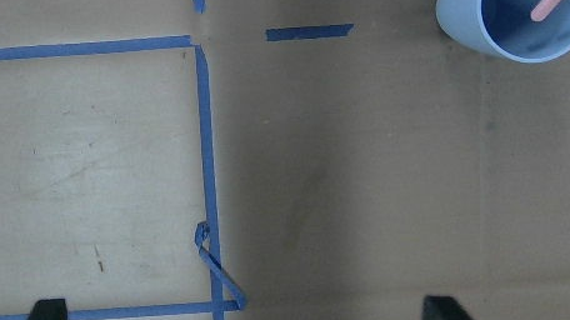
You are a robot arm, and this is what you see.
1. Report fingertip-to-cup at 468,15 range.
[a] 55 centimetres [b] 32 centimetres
[b]
